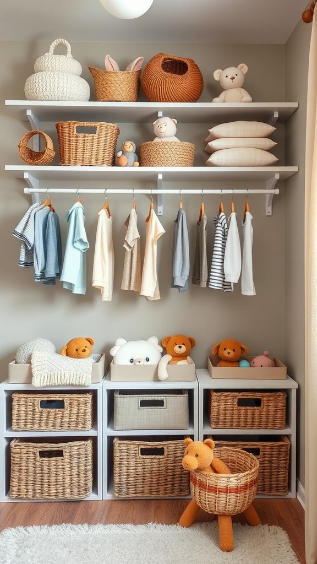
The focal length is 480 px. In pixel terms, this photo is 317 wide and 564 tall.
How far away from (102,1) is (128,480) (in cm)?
230

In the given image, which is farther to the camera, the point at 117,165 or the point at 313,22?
the point at 117,165

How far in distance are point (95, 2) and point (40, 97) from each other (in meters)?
0.54

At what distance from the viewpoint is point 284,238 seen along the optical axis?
2.87m

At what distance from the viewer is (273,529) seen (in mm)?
2213

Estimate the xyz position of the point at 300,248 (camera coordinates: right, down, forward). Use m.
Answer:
(0.76, -0.18, 2.55)

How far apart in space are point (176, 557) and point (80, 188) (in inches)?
78.4

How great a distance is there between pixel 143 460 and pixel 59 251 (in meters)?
1.21

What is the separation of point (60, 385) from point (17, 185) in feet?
3.99

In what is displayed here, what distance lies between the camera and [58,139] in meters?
2.75

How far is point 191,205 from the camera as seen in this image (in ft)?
9.44

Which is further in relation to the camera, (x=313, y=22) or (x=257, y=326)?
(x=257, y=326)

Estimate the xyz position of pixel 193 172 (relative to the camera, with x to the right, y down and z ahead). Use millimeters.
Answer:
(192, -591, 2590)

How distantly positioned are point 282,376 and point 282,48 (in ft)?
6.28

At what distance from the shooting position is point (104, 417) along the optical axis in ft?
8.31

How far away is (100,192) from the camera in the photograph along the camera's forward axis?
2.66 meters

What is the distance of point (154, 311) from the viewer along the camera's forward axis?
9.53 feet

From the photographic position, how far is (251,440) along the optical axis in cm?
292

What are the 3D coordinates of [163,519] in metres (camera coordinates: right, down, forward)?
(0.03, 1.16, 2.33)

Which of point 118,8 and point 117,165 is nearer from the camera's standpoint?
point 118,8

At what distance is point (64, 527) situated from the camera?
2.24 meters
